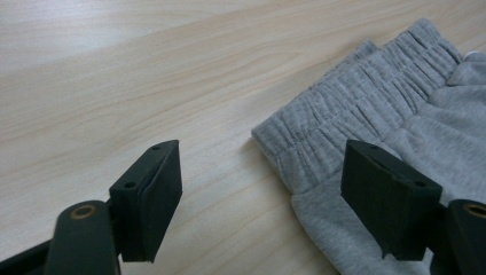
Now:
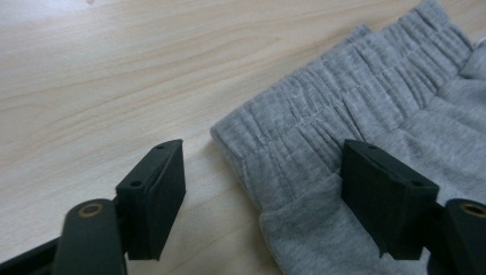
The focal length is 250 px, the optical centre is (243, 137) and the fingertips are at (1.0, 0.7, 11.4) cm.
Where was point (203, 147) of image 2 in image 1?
[243, 144]
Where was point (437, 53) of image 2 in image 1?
[427, 67]
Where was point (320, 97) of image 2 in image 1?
[338, 104]
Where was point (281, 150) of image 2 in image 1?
[306, 148]
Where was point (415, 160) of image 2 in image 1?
[415, 154]
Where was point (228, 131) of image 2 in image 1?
[265, 134]
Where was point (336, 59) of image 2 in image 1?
[347, 75]
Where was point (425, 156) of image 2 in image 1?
[421, 151]
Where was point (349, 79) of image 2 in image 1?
[358, 90]
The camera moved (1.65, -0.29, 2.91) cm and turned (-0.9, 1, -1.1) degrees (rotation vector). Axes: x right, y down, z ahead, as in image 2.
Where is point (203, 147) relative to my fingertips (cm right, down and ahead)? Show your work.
Same point in image 1: (243, 144)
Lens distortion: small
Without the rotation = (243, 144) rotated by (0.9, -1, 1.1) degrees = (239, 140)
Shift in x = 239 - 203 = 36 px
Pixels from centre = 239 - 243 = -4 px
Depth = (focal length · move right - pixels from centre · move ahead) / shift = (250 · 1.65 - (-4) · 2.91) / 36 = (412.5 - (-11.64)) / 36 = 424.14 / 36 = 11.8 cm
Right of the camera = (x - centre x) · depth / focal length = (203 - 243) · 11.8 / 250 = -1.9 cm
Down from the camera = (y - centre y) · depth / focal length = (147 - 137) · 11.8 / 250 = 0.5 cm
Offset = (right, down, depth) - fingertips = (-1.9, 0.5, 11.8) - (1.0, 0.7, 11.4) = (-2.9, -0.2, 0.4) cm
Between the fingers? maybe
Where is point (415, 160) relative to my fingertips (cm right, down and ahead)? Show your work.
Same point in image 1: (415, 154)
Lens distortion: small
Without the rotation = (415, 154) rotated by (0.9, -1, 1.1) degrees = (408, 153)
Shift in x = 408 - 415 = -7 px, too small to triangulate
Estimated depth ≈ 12.6 cm
Right of the camera = (x - centre x) · depth / focal length = (415 - 243) · 12.6 / 250 = 8.7 cm
Down from the camera = (y - centre y) · depth / focal length = (160 - 137) · 12.6 / 250 = 1.2 cm
Offset = (right, down, depth) - fingertips = (8.7, 1.2, 12.6) - (1.0, 0.7, 11.4) = (7.7, 0.5, 1.2) cm
Between the fingers? no
